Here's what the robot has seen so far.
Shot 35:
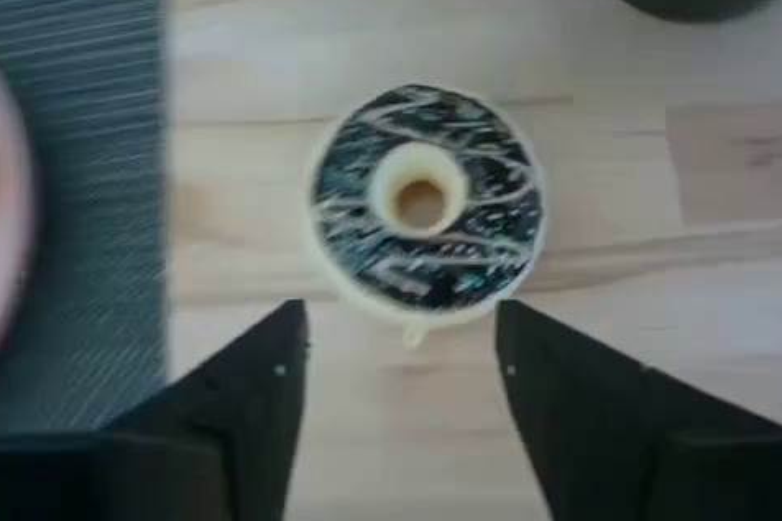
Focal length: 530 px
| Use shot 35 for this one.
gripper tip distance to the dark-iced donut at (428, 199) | 9cm |
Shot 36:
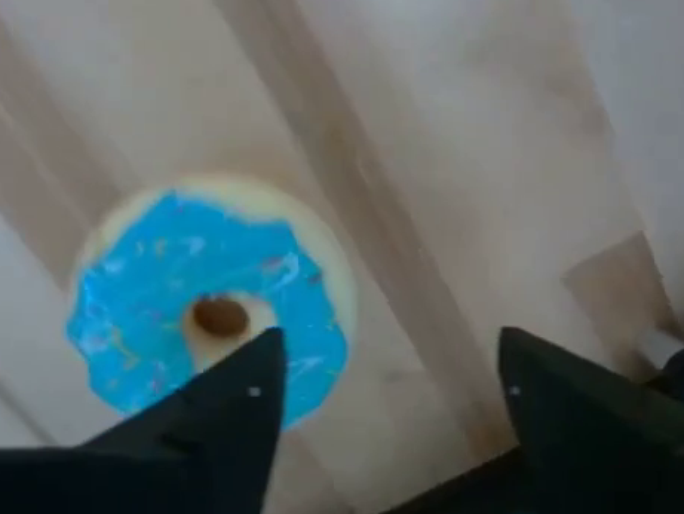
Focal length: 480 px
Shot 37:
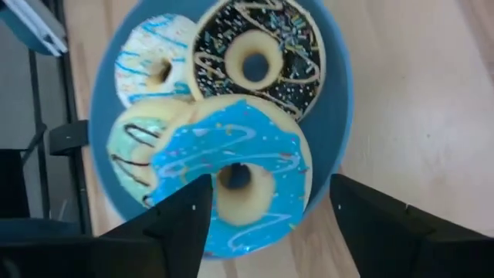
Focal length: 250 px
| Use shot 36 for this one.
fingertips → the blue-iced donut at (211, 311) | 6cm |
